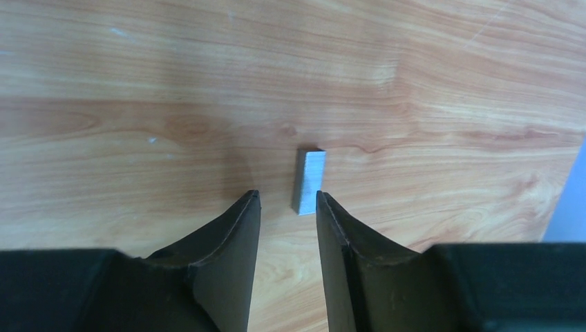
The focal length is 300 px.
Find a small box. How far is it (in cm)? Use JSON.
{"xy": [310, 155], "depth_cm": 15.6}
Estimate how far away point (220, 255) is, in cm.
7.3
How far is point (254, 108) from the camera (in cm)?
13.8
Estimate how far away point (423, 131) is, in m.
0.203
